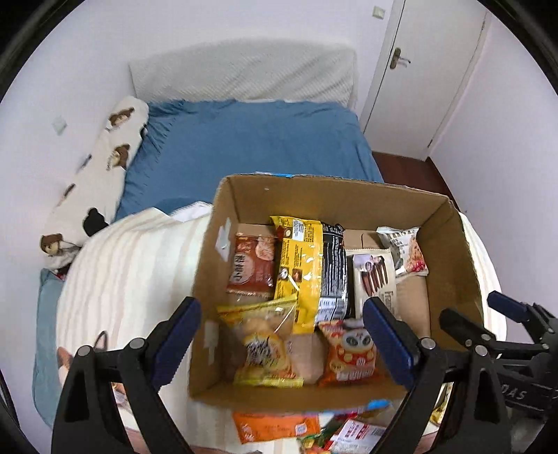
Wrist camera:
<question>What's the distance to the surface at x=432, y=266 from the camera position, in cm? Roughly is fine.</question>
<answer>29 cm.</answer>
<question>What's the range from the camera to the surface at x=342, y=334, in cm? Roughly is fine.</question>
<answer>23 cm.</answer>
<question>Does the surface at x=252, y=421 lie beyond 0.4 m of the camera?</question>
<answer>No.</answer>
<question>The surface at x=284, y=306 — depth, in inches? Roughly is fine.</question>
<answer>9 in.</answer>
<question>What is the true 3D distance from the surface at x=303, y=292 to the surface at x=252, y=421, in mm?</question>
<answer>190 mm.</answer>
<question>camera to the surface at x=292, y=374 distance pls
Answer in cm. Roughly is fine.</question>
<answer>22 cm.</answer>
